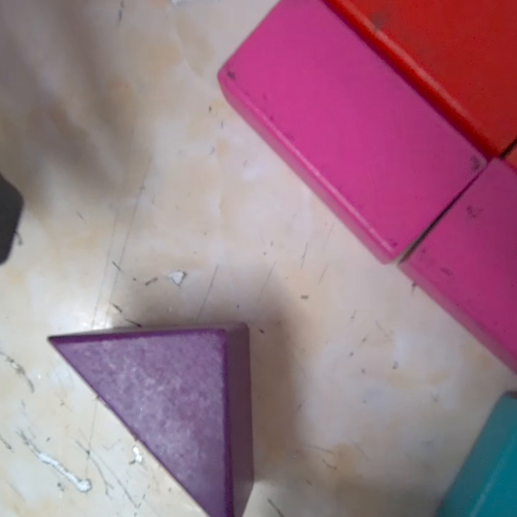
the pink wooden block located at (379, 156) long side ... 6.0 centimeters
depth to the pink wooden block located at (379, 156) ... 9.7 centimeters
